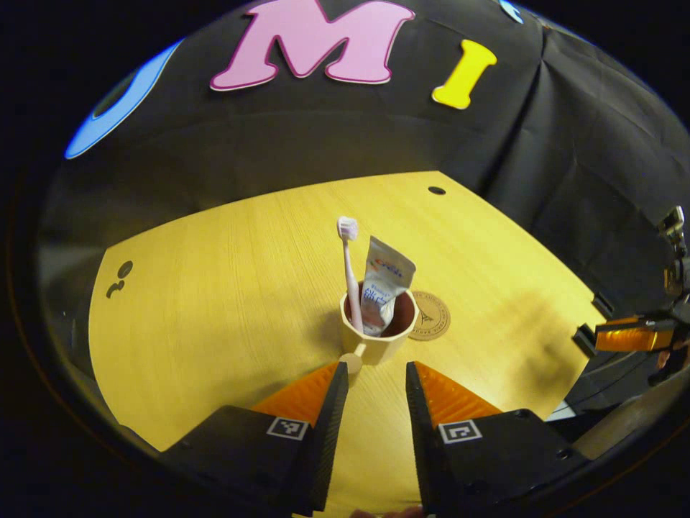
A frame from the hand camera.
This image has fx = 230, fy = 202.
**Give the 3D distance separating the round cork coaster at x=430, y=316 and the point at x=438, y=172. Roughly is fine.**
Close to 59 cm.

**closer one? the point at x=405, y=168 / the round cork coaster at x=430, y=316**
The round cork coaster at x=430, y=316 is nearer the lens.

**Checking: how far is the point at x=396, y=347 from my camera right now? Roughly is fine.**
It's 21 cm away.

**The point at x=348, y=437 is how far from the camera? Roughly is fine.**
It's roughly 18 cm from the lens.

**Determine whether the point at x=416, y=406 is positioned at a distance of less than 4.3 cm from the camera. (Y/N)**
N

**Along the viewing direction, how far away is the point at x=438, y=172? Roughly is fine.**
It's 67 cm away.

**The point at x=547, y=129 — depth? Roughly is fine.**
It's about 47 cm away.

